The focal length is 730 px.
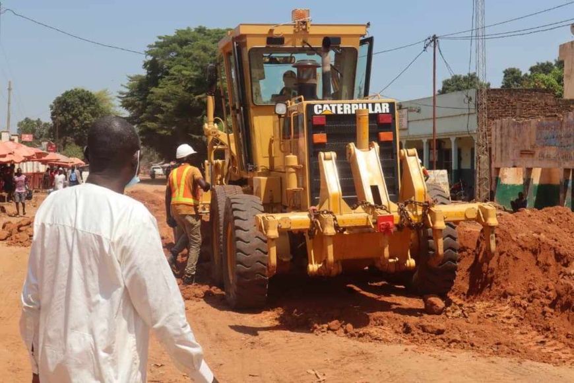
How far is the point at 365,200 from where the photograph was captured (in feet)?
24.9

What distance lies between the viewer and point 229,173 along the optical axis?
453 inches

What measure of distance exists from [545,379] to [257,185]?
462 centimetres

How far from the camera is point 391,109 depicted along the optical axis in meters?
8.21

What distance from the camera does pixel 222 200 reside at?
375 inches

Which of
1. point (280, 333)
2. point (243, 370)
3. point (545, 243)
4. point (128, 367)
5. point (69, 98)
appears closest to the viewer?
point (128, 367)

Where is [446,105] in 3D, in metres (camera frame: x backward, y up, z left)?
(-37.81, 4.49, -8.30)

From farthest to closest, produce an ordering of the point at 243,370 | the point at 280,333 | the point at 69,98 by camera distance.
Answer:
the point at 69,98
the point at 280,333
the point at 243,370

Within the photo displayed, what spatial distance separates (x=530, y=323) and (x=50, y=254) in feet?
19.0

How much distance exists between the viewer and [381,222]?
6984 mm

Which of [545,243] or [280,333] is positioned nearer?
[280,333]

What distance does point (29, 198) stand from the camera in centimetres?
3300

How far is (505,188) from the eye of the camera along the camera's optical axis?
85.1 ft

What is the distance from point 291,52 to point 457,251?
3.34 m

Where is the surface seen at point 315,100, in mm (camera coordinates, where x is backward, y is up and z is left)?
(-8398, 1050, -325)

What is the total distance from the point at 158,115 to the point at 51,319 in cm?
4197

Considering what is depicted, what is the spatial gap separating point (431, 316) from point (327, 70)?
322 centimetres

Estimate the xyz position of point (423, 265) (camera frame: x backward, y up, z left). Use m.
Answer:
(-8.34, -0.85, -1.57)

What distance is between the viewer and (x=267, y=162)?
9625 mm

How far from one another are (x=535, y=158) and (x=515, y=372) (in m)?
19.4

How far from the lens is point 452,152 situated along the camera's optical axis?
37250 millimetres

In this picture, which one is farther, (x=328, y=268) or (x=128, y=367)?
(x=328, y=268)
